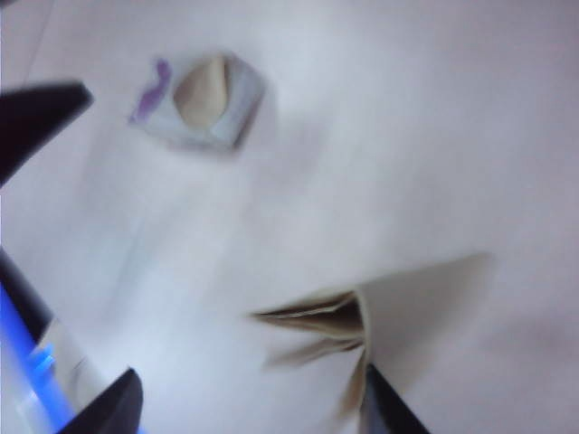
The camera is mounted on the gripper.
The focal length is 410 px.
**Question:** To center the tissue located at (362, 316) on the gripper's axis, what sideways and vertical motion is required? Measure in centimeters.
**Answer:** Right by 3.8 centimeters, then down by 5.6 centimeters

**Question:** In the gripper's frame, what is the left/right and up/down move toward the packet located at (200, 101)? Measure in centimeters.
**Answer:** Left by 5.1 centimeters, then up by 1.2 centimeters

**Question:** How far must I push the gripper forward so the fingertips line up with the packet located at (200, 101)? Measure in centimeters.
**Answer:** Approximately 17.9 centimeters

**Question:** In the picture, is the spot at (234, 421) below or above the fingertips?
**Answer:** Below

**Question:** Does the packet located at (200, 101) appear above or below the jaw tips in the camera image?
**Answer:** Above

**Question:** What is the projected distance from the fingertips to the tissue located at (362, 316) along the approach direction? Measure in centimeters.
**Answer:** Approximately 7.4 centimeters

